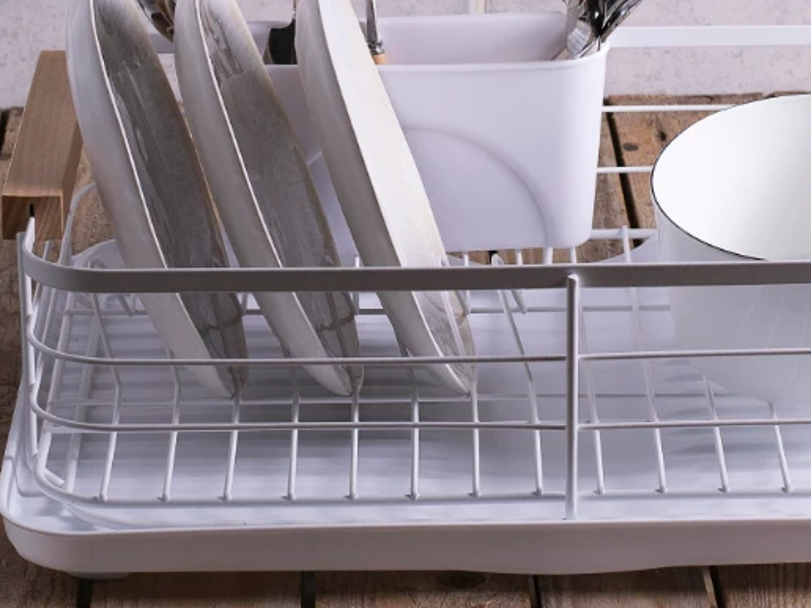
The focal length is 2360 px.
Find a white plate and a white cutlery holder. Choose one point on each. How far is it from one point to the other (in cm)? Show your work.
White plate: pixel (150, 169), depth ≈ 101.0 cm
White cutlery holder: pixel (484, 126), depth ≈ 105.6 cm
Gap across the image ≈ 14.2 cm
Depth gap = 105.6 − 101.0 = 4.6 cm
Distance = √(gap across the image² + depth gap²) = √(14.2² + 4.6²) = 14.9 cm
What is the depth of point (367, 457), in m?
0.99
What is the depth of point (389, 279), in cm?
92.4
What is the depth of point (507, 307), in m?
1.08
